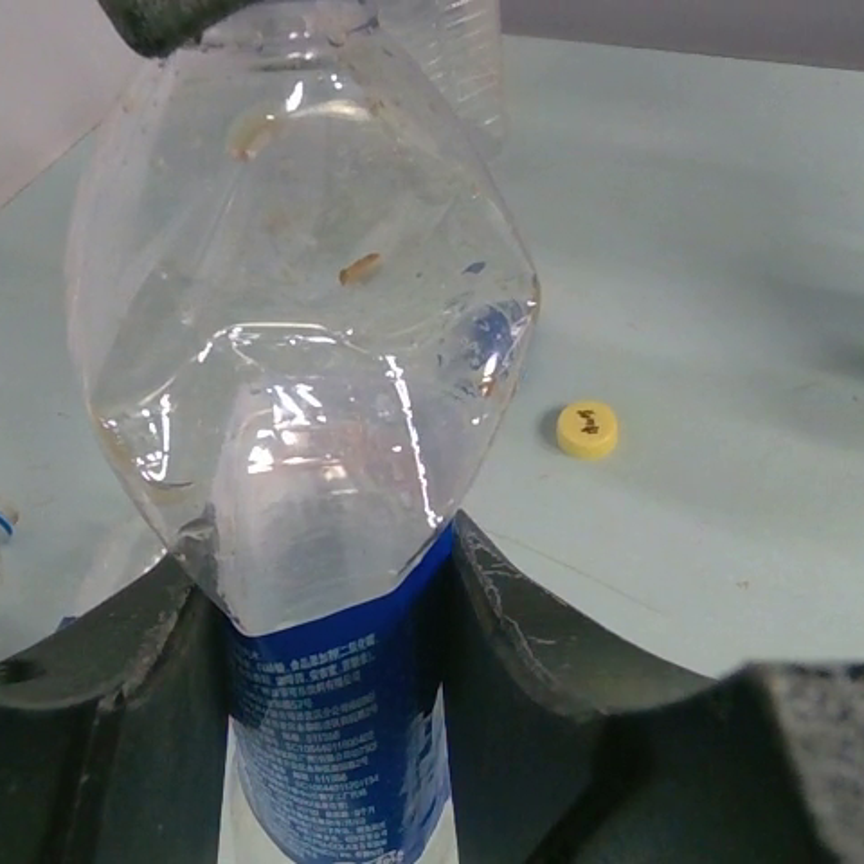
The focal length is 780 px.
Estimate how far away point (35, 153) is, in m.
0.69
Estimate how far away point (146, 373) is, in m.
0.09
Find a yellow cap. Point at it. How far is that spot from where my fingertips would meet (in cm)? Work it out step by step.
Where the fingertips would meet: pixel (343, 526), depth ~ 14.9 cm
Yellow cap: pixel (587, 427), depth ~ 39.1 cm
Forward = object depth - fingertip depth = 39.1 - 14.9 = 24.2 cm
Right of the fingertips ~ 11.9 cm
Down from the fingertips ~ -2.1 cm
Total distance = sqrt(forward**2 + right**2 + down**2) = sqrt(24.2**2 + 11.9**2 + (-2.1)**2) = 27.0 cm
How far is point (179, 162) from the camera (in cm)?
8.5
